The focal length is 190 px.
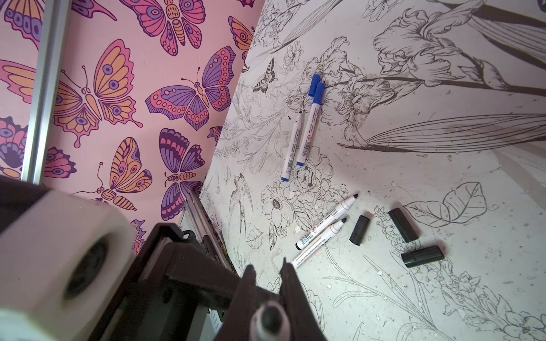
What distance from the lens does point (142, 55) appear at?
48.9cm

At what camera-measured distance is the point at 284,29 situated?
44.4 centimetres

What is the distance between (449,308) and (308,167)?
0.725 feet

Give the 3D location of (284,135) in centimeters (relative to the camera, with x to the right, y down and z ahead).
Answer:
(3.4, -5.7, 39.0)

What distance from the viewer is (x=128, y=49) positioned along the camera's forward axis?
471mm

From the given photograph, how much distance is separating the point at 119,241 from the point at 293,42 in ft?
1.467

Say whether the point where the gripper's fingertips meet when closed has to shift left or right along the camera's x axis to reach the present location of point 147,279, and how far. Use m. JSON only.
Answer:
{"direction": "left", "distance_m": 0.068}

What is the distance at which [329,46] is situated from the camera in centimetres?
34.0

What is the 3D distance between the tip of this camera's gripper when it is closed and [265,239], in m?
0.300

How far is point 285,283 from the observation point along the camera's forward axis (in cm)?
7.8

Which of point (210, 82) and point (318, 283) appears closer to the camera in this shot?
point (318, 283)

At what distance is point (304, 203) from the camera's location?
32.8cm

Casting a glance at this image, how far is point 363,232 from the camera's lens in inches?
9.54

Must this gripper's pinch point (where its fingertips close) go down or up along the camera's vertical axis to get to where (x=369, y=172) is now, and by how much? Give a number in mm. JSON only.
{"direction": "up", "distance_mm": 42}

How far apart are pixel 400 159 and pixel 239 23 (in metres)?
0.583

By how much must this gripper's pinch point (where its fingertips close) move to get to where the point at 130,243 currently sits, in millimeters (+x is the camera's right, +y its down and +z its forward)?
(-68, -13, 3)

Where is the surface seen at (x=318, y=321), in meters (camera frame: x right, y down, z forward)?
(0.073, 0.210, 0.276)

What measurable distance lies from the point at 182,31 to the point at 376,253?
633 millimetres

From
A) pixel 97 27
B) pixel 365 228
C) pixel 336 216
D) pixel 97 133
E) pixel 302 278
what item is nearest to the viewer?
pixel 365 228

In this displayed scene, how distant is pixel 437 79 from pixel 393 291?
0.757 feet

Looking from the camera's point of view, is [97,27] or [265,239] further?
[97,27]

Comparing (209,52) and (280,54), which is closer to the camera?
(280,54)

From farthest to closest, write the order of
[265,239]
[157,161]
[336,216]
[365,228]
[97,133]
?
[157,161], [97,133], [265,239], [336,216], [365,228]

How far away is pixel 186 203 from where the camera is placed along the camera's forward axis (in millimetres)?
715

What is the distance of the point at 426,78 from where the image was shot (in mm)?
227

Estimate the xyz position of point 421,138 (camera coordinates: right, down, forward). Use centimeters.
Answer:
(17.6, -2.9, 22.1)

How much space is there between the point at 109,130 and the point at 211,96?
0.290 metres
